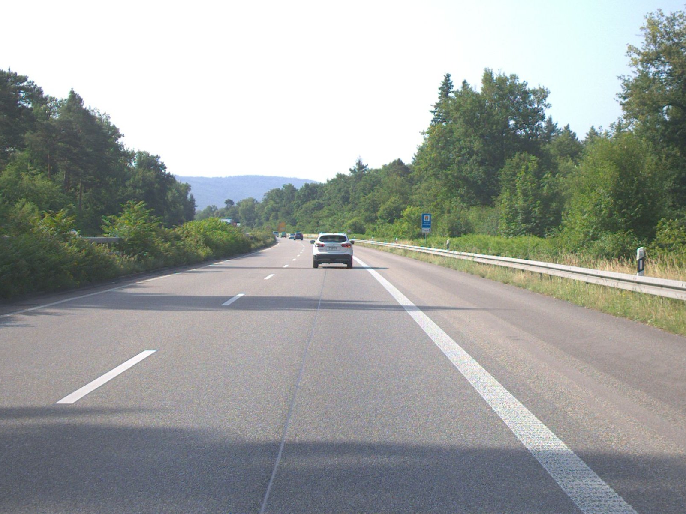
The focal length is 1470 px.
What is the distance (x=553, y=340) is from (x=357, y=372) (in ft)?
17.9

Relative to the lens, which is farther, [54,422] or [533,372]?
[533,372]

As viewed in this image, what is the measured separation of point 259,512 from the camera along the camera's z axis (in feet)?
25.8

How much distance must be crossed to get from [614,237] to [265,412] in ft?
124

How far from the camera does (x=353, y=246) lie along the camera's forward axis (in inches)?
2539

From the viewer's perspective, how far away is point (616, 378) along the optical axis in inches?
603

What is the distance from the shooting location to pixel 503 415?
12.2m

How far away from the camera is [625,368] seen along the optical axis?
16.5 m

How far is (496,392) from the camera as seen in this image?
1386cm

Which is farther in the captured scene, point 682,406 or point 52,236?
point 52,236

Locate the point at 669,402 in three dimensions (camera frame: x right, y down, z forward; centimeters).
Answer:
(294, 131, 1324)

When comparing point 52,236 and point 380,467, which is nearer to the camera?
point 380,467

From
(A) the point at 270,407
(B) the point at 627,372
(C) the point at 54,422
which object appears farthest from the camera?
(B) the point at 627,372

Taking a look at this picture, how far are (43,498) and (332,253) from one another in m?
56.2

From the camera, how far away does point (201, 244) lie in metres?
70.1

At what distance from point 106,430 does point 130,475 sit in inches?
88.5

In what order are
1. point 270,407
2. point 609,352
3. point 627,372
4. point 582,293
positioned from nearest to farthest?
point 270,407
point 627,372
point 609,352
point 582,293

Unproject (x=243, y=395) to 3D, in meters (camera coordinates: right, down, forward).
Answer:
(-0.91, 1.26, 13.46)

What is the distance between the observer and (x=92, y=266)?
3942 cm

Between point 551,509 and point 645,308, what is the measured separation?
19386 millimetres

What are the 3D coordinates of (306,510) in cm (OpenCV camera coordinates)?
(-20, 137, 796)

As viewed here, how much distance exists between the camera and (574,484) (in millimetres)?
8903

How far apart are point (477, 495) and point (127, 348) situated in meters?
11.1
